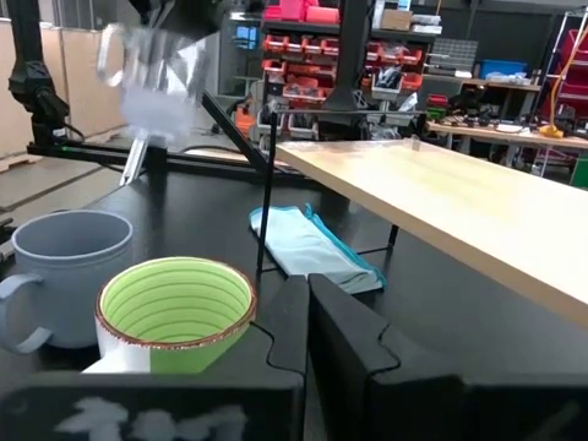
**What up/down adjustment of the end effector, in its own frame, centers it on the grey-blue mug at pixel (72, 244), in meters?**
The gripper should go 0.084m down.

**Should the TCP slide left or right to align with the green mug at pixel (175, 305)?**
Left, I think.

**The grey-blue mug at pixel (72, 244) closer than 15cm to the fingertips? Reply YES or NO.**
NO

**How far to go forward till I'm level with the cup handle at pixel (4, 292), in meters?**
Approximately 0.128m.

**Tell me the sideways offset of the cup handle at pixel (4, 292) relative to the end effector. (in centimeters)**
Approximately 18.1cm left.

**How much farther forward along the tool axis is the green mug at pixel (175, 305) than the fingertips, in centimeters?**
Still 13.3cm.

